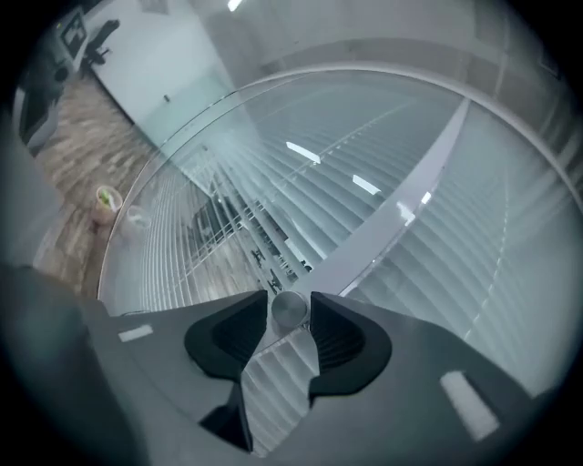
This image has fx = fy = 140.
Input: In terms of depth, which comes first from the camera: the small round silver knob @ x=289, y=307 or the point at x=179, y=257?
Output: the small round silver knob @ x=289, y=307
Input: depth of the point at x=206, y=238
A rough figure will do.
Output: 233 millimeters
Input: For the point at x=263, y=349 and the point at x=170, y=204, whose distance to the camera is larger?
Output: the point at x=170, y=204
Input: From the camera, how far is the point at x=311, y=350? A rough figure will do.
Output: 97 millimeters
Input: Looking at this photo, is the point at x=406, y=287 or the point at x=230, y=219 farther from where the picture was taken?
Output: the point at x=230, y=219
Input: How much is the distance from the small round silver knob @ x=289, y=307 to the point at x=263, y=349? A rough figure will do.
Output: 56 millimeters
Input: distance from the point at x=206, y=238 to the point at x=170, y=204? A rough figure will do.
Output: 270 millimeters
